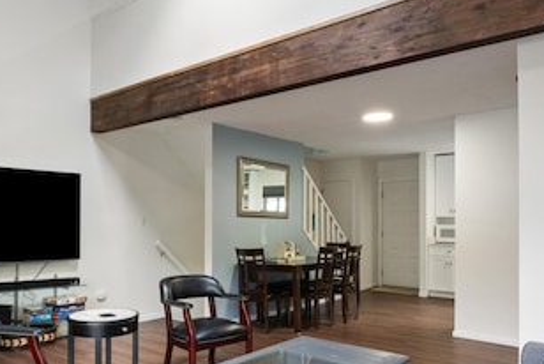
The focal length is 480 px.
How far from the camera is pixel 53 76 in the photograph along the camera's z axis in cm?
507

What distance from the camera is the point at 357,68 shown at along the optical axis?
3.22 meters

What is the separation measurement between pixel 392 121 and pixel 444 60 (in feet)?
6.88

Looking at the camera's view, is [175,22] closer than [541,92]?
No

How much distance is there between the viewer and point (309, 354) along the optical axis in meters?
2.51

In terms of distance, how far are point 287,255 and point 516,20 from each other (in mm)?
3923

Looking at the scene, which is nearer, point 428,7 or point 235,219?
point 428,7

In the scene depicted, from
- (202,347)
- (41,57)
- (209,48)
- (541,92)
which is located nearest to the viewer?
(541,92)

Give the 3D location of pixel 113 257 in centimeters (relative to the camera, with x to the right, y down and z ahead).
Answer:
(-183, 88, 543)

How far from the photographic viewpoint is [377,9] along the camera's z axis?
318 centimetres

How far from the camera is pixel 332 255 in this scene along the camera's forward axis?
5860mm

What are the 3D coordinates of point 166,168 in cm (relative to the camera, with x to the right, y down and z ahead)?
(-135, -14, 616)

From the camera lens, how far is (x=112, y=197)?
5500 mm

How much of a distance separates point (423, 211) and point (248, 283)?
3.69 m

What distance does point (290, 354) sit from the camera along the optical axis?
8.32 feet

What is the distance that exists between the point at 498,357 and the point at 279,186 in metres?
3.32

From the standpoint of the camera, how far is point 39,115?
4908 millimetres

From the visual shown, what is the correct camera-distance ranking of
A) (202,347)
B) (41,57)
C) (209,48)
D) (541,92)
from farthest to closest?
(41,57) → (209,48) → (202,347) → (541,92)

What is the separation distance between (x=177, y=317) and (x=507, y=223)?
383 cm

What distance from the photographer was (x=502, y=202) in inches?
185

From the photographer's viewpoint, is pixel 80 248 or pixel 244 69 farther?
pixel 80 248

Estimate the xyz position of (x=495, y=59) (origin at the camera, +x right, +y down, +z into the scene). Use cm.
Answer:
(144, -77, 328)

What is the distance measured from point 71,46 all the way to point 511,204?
473cm
